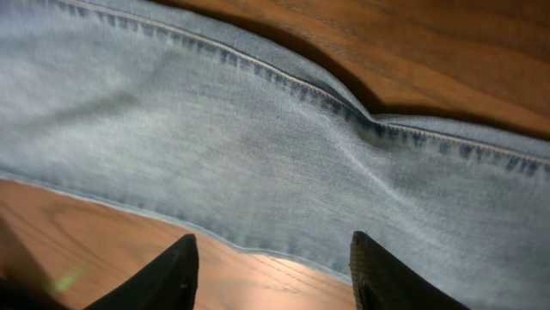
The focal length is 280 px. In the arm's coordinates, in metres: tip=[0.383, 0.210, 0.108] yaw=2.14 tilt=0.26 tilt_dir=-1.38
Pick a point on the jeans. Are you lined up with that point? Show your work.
Jeans: at (174, 121)
Where the gripper would land: (312, 150)
Gap right in the image ~ -0.111 m
Gap up in the image ~ 0.015 m
Image right, in the arm's axes = (cos(yaw), sin(yaw)) = (cos(2.14), sin(2.14)) = (-0.539, 0.842)
Image up, in the arm's axes = (-sin(yaw), cos(yaw)) = (-0.842, -0.539)
Move = gap right * image right + gap up * image up = -0.111 * (-0.539, 0.842) + 0.015 * (-0.842, -0.539) = (0.047, -0.102) m
Goal = tip + move = (0.383, 0.210) + (0.047, -0.102) = (0.430, 0.108) m
Distance to move = sqrt(0.047**2 + (-0.102)**2) = 0.112 m
Lined up (within 0.02 m)? 0.112 >= 0.02, so no
